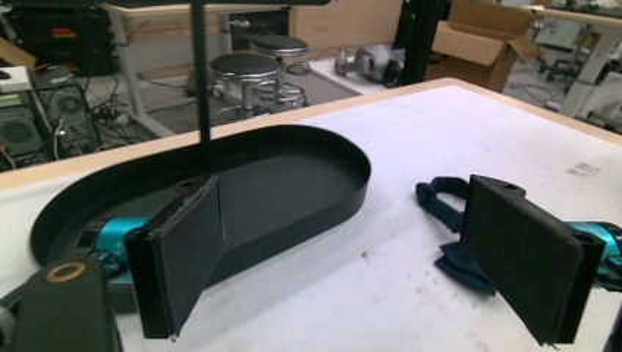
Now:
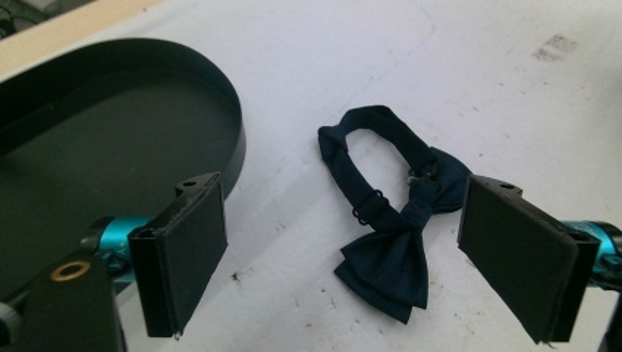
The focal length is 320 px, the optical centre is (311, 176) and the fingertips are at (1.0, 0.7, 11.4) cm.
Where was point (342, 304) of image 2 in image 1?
[442, 283]
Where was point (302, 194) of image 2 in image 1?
[407, 220]
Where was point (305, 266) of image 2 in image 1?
[413, 257]
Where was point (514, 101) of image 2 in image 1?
[556, 194]
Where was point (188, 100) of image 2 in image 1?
[326, 163]
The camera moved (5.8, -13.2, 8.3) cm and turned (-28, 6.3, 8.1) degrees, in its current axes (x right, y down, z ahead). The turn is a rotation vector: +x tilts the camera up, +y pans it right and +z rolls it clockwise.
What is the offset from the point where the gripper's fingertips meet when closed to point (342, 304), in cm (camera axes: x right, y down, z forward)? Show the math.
In image 1: (442, 283)
Lens distortion: small
Corrected for the turn = (442, 283) rotated by (28, -6.3, -8.1) degrees = (401, 106)
Disparity in y = 106 − 304 = -198 px
Pixels from centre = 106 − 176 = -70 px
Depth = (focal length × move down − pixels from centre × move ahead) / disparity = (320 × (-13.2) − (-70) × 8.3) / (-198) = (-4224 − (-581)) / (-198) = -3643 / (-198) = 18.4 cm
Right of the camera = (x − centre x) × depth / focal length = (342 − 311) × 18.4 / 320 = 1.8 cm
Down from the camera = (y − centre y) × depth / focal length = (304 − 176) × 18.4 / 320 = 7.4 cm
From the fingertips = (right, down, depth) − fingertips = (1.8, 7.4, 18.4) − (1.0, 0.7, 11.4) = (0.8, 6.7, 7.0) cm
Between the fingers? no
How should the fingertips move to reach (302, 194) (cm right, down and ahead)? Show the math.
In image 1: (407, 220)
Lens distortion: small
Corrected for the turn = (407, 220) rotated by (28, -6.3, -8.1) degrees = (368, 47)
Disparity in y = 47 − 194 = -147 px
Pixels from centre = 47 − 176 = -129 px
Depth = (focal length × move down − pixels from centre × move ahead) / disparity = (320 × (-13.2) − (-129) × 8.3) / (-147) = (-4224 − (-1070.7)) / (-147) = -3153.3 / (-147) = 21.5 cm
Right of the camera = (x − centre x) × depth / focal length = (302 − 311) × 21.5 / 320 = -0.6 cm
Down from the camera = (y − centre y) × depth / focal length = (194 − 176) × 21.5 / 320 = 1.2 cm
From the fingertips = (right, down, depth) − fingertips = (-0.6, 1.2, 21.5) − (1.0, 0.7, 11.4) = (-1.6, 0.5, 10.1) cm
Between the fingers? no
